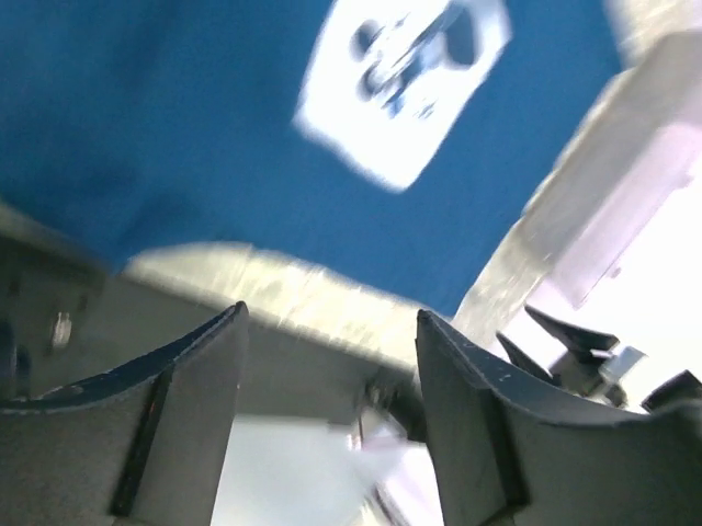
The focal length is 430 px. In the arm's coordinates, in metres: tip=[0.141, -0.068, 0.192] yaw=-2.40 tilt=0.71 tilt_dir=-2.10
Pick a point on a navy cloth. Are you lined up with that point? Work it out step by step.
Navy cloth: pixel (149, 136)
Spot straight below the gripper: (157, 148)
Offset right in the image ≈ -0.002 m
Offset up in the image ≈ 0.008 m
Image right, in the arm's axes = (cos(yaw), sin(yaw)) = (cos(-2.40), sin(-2.40)) = (-0.737, -0.675)
Image up, in the arm's axes = (-sin(yaw), cos(yaw)) = (0.675, -0.737)
Move = offset right · image right + offset up · image up = -0.002 · (-0.737, -0.675) + 0.008 · (0.675, -0.737) = (0.007, -0.005) m
New position = tip + move = (0.141, -0.068) + (0.007, -0.005) = (0.148, -0.073) m
Length of the move = √(0.007² + (-0.005)²) = 0.009 m
Lined up (within 0.02 m)? 0.009 < 0.02, so yes
